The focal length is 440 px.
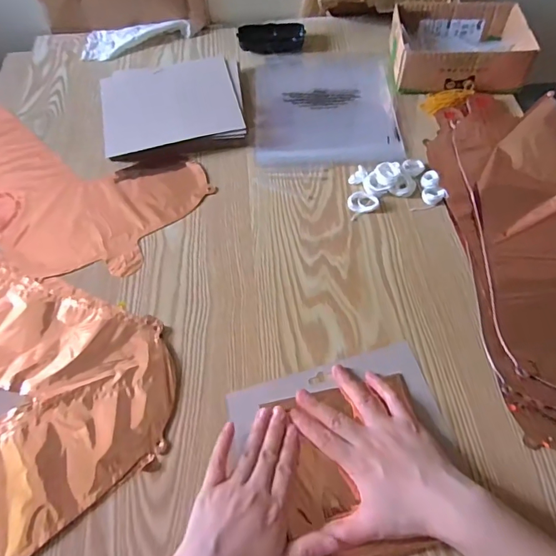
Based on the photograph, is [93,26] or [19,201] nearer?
[19,201]

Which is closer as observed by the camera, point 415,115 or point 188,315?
point 188,315

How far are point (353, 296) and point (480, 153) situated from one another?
271 mm

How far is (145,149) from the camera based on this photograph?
61.6 cm

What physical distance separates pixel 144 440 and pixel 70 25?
709mm

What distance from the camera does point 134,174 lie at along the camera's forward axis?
592 millimetres

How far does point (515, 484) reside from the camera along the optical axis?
41.6 centimetres

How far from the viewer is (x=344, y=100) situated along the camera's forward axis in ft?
2.12

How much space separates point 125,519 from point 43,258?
305 millimetres

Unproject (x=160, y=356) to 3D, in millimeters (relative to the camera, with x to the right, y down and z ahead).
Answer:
(-122, 80, 472)

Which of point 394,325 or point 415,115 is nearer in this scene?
point 394,325

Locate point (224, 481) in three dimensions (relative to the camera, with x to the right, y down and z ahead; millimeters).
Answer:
(-46, 171, 399)

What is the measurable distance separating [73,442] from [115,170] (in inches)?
13.64

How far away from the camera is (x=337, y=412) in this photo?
0.43 m

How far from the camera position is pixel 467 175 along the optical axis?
566 mm

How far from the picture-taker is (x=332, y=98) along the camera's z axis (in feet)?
2.12

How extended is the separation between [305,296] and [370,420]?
14.3 cm

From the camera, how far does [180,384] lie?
46.1cm

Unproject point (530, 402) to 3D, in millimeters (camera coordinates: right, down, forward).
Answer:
(240, 115, 442)

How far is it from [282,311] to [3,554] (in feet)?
1.06

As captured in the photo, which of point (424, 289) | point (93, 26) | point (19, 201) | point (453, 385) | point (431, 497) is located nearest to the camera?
point (431, 497)

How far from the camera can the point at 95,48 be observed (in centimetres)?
71.5

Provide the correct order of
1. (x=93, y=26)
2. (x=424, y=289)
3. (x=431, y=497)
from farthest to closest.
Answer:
(x=93, y=26), (x=424, y=289), (x=431, y=497)
